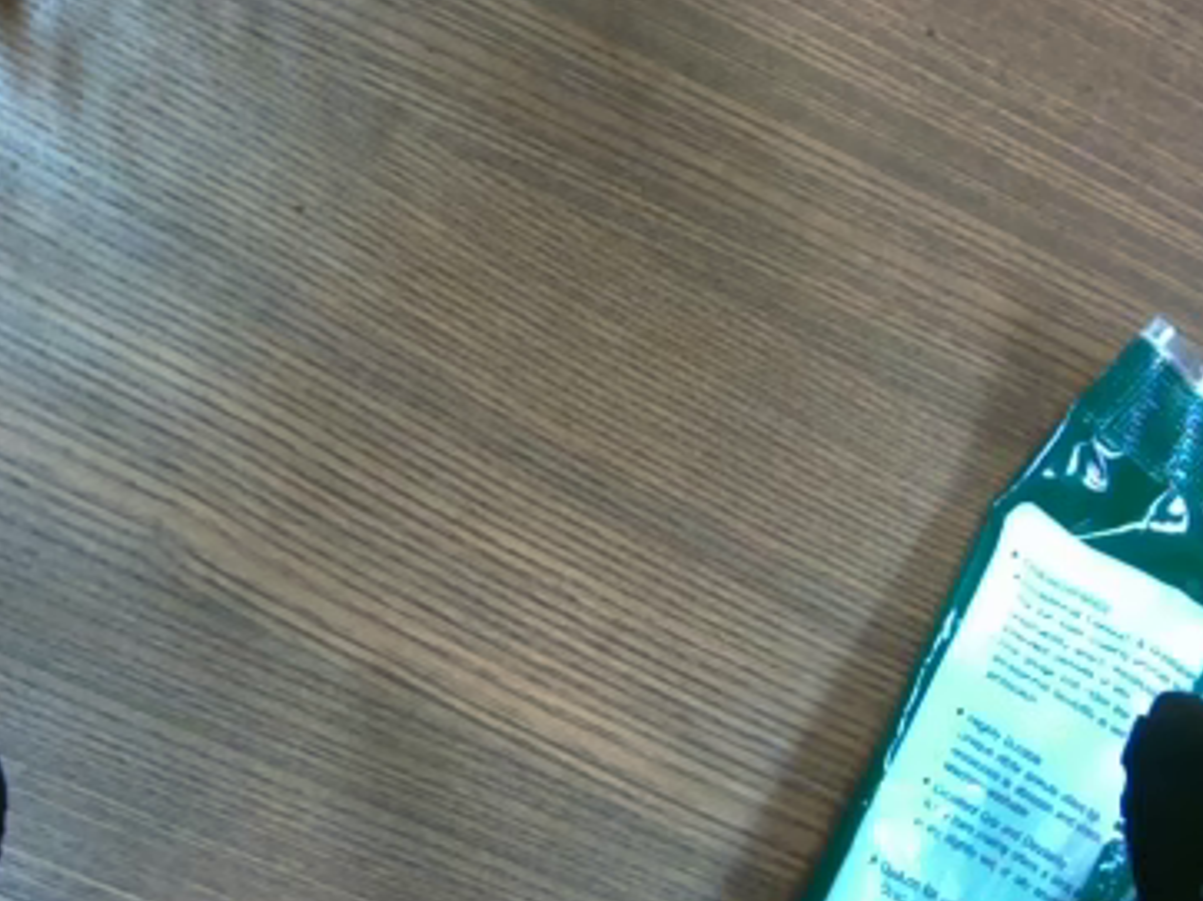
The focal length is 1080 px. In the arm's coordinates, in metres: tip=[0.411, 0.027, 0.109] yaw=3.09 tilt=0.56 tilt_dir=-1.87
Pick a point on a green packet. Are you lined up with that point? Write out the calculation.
Green packet: at (1194, 563)
Spot straight below the gripper: (470, 602)
Error right in the picture ~ 0.154 m
Error up in the picture ~ 0.007 m
Picture right, in the arm's axes = (cos(yaw), sin(yaw)) = (cos(3.09), sin(3.09)) = (-0.999, 0.052)
Picture up, in the arm's axes = (-sin(yaw), cos(yaw)) = (-0.052, -0.999)
Move = error right * picture right + error up * picture up = 0.154 * (-0.999, 0.052) + 0.007 * (-0.052, -0.999) = (-0.154, 0.001) m
Target = tip + move = (0.411, 0.027) + (-0.154, 0.001) = (0.257, 0.028) m
Length of the move = sqrt((-0.154)**2 + 0.001**2) = 0.154 m
Lined up (within 0.02 m)? 0.154 >= 0.02, so no
